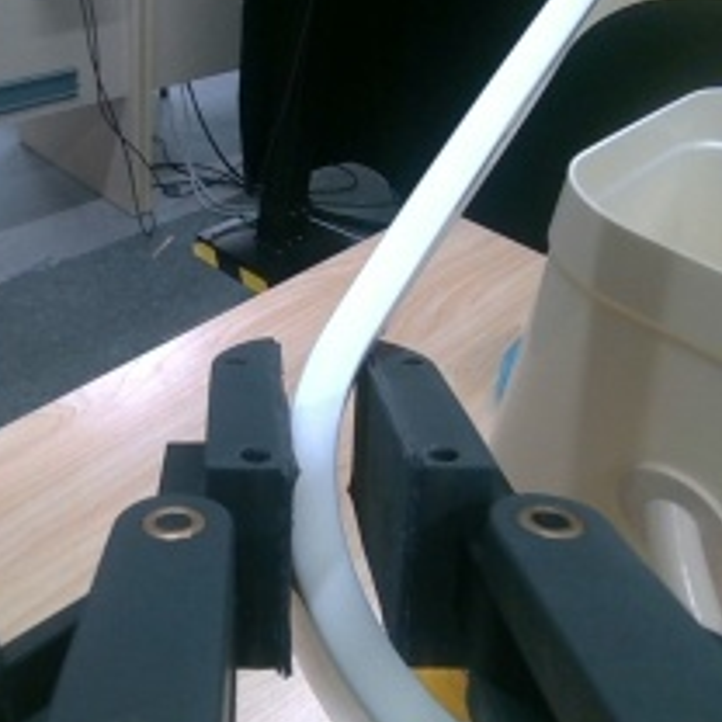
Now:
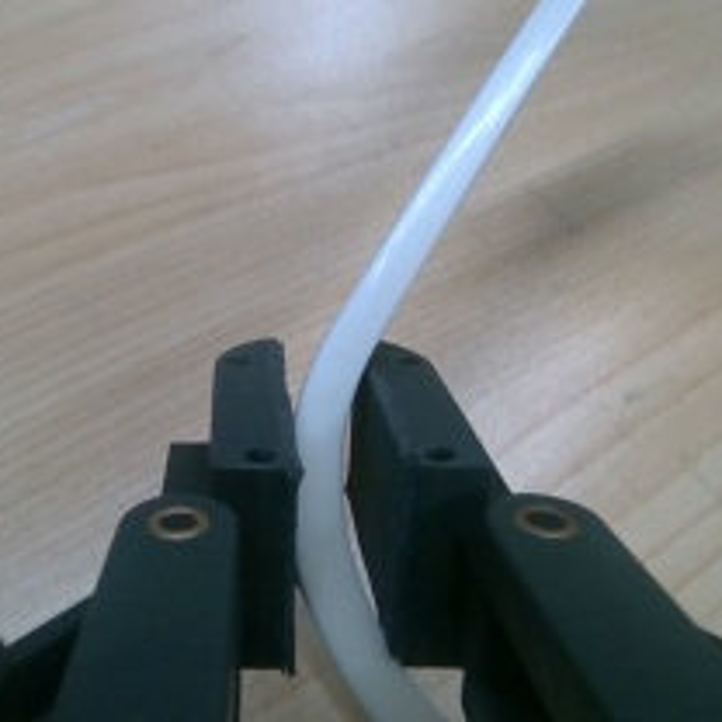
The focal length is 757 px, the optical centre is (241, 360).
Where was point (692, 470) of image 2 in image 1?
out of view
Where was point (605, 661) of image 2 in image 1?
on the gripper
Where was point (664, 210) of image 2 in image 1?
out of view
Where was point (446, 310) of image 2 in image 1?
out of view
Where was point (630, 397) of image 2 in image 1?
out of view
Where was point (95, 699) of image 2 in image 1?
on the gripper
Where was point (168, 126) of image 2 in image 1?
out of view
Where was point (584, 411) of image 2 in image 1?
out of view
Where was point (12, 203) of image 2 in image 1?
out of view
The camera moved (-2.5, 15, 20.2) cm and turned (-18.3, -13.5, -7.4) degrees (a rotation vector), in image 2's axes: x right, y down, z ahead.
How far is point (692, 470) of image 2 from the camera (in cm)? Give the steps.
In image 1: out of view, so can't triangulate
Estimated depth: about 14.6 cm
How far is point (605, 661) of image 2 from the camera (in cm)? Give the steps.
In image 1: it moves with the camera, so can't triangulate
Estimated depth: about 5.3 cm
